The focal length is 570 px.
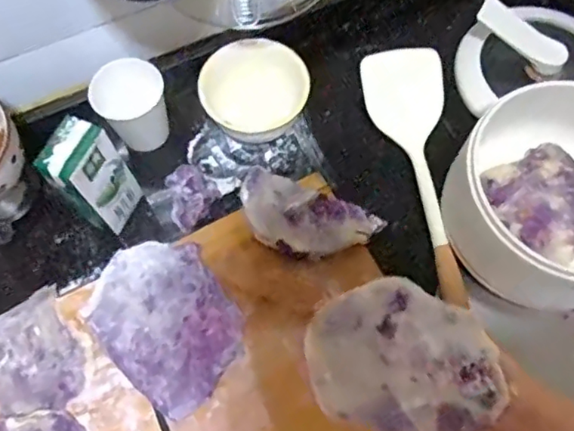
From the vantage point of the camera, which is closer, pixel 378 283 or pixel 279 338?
pixel 378 283

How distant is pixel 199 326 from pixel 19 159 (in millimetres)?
227

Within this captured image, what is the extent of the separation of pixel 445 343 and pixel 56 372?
1.163ft

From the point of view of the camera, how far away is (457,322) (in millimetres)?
402

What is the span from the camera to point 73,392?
523mm

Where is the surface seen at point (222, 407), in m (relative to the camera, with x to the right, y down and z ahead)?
(-0.059, 0.175, 0.520)

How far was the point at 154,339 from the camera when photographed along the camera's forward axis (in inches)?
21.05

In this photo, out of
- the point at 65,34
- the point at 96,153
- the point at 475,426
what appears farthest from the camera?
the point at 65,34

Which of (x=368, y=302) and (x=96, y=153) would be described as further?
(x=96, y=153)

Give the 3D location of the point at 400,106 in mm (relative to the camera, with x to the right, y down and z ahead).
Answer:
(129, -124, 639)

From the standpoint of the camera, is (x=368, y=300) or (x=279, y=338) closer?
(x=368, y=300)

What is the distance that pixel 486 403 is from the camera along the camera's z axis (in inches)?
14.57

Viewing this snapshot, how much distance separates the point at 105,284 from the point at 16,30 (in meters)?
0.336

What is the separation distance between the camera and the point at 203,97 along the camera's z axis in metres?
0.602

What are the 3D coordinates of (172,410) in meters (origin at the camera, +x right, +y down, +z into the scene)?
(-0.103, 0.175, 0.513)

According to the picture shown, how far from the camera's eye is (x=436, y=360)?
399 mm

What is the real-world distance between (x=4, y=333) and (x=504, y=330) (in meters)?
0.497

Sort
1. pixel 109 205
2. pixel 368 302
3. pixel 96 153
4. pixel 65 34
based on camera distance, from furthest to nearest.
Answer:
1. pixel 65 34
2. pixel 109 205
3. pixel 96 153
4. pixel 368 302

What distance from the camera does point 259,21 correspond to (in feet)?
1.817

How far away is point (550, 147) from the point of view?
601 millimetres

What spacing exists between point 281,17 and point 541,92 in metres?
0.275

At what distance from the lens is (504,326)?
0.587 metres

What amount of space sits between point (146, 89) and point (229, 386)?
30.5 cm
